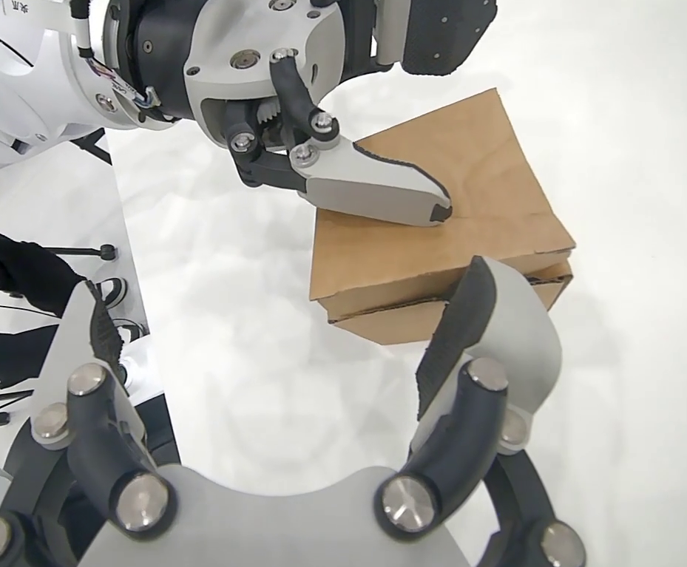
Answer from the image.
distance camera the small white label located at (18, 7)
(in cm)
Roughly 12.5 centimeters.
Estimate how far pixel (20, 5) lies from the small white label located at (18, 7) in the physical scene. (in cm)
Roughly 0.3 centimeters.
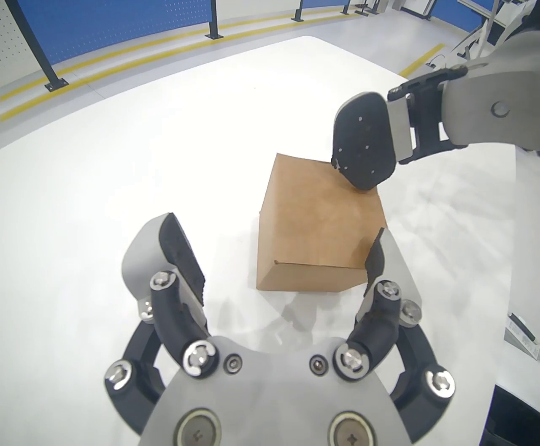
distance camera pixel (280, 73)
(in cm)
Roughly 40.0 centimeters.
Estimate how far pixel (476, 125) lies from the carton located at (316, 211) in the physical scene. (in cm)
Roughly 10.2 centimeters.
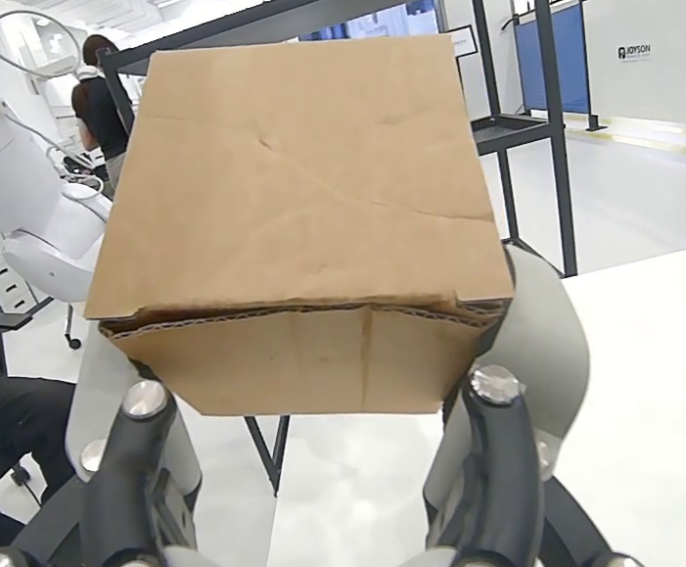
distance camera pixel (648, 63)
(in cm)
Roughly 290.8 centimeters.
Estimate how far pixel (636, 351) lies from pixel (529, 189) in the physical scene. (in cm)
Roughly 240.6 centimeters.
